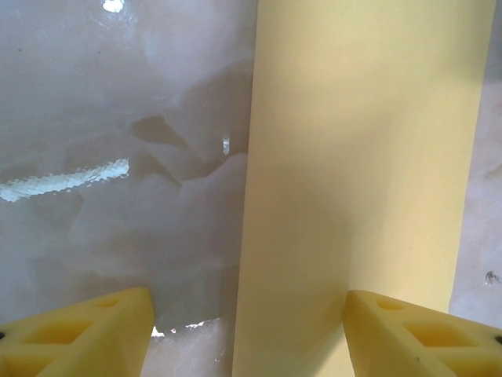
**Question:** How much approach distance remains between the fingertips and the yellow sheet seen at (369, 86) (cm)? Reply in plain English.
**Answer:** To be level with the yellow sheet seen at (369, 86), the gripper must still advance 2.8cm.

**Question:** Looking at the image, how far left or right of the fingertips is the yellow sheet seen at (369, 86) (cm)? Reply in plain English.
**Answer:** The lateral offset of the yellow sheet seen at (369, 86) from the gripper fingertips is 3.6cm right.

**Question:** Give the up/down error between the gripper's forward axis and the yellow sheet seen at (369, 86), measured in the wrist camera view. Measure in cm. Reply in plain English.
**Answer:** The gripper's vertical error to the yellow sheet seen at (369, 86), expressed in its own frame, is 6.0cm up.

